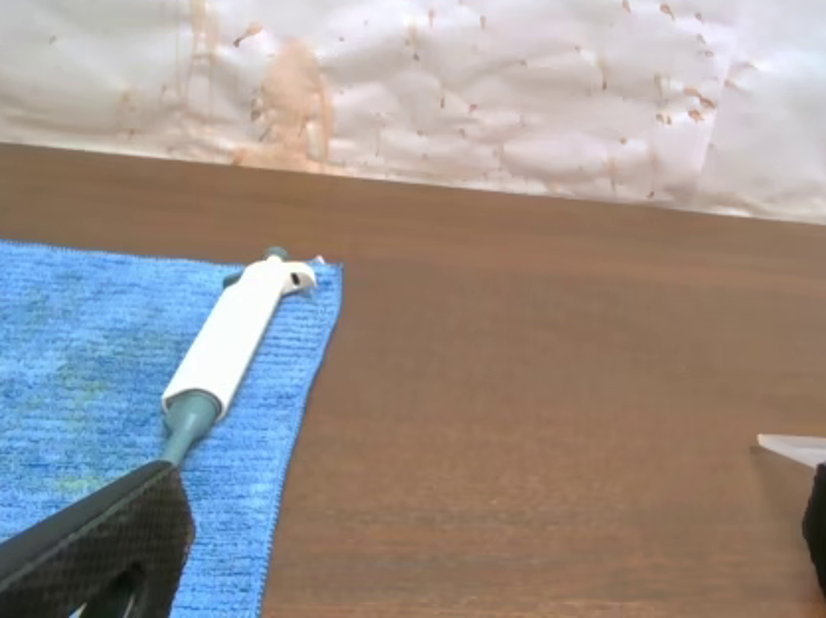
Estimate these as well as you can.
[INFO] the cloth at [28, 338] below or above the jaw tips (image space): above
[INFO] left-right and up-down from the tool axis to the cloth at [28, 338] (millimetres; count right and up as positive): -270, -122
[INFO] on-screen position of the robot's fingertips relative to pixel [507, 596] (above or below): above
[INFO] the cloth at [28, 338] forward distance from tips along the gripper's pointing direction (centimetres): 21.3
